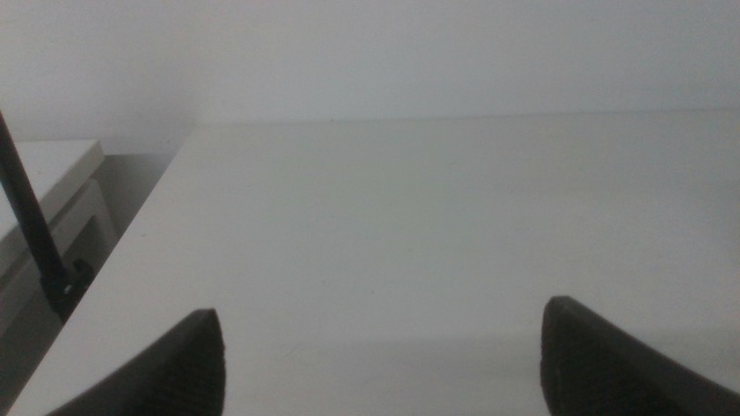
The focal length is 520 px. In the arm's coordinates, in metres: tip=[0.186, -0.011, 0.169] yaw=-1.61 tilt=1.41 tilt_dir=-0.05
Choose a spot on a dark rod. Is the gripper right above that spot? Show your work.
Dark rod: pixel (32, 225)
Going straight down, the gripper lands: below the image
Offset right in the image ~ -0.261 m
Offset up in the image ~ 0.260 m
Image right, in the arm's axes = (cos(yaw), sin(yaw)) = (cos(-1.61), sin(-1.61)) = (-0.039, -0.999)
Image up, in the arm's axes = (-sin(yaw), cos(yaw)) = (0.999, -0.039)
Move = offset right * image right + offset up * image up = -0.261 * (-0.039, -0.999) + 0.260 * (0.999, -0.039) = (0.270, 0.251) m
Target = tip + move = (0.186, -0.011) + (0.270, 0.251) = (0.456, 0.240) m
Length of the move = sqrt(0.270**2 + 0.251**2) = 0.369 m
Lined up (within 0.02 m)? 0.369 >= 0.02, so no
